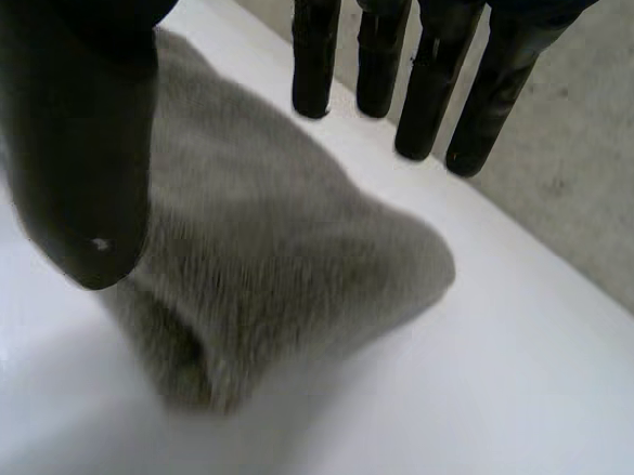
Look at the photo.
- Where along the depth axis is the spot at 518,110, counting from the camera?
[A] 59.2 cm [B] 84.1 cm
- [A]
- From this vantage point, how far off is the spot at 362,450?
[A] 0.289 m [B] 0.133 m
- [A]
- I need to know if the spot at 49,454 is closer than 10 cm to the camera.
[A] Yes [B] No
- [B]
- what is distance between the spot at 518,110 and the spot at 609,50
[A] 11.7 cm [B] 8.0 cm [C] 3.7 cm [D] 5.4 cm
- [A]
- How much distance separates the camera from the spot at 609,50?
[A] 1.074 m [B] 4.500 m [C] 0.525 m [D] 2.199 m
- [C]
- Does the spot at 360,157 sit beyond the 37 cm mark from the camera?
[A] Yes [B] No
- [A]
